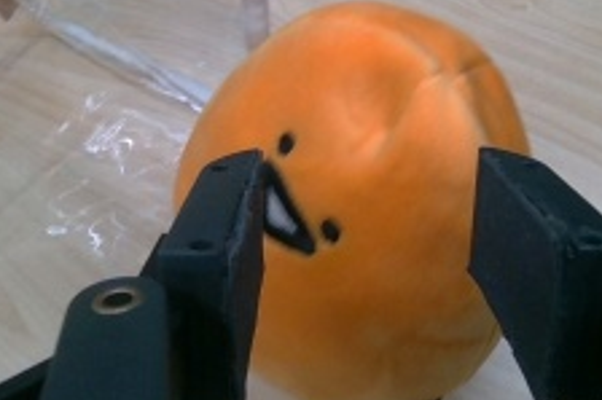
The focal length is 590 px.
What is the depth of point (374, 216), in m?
0.139
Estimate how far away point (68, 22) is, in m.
0.373
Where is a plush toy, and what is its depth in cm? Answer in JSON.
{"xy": [369, 100], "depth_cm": 14.4}
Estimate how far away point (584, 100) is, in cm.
30.3
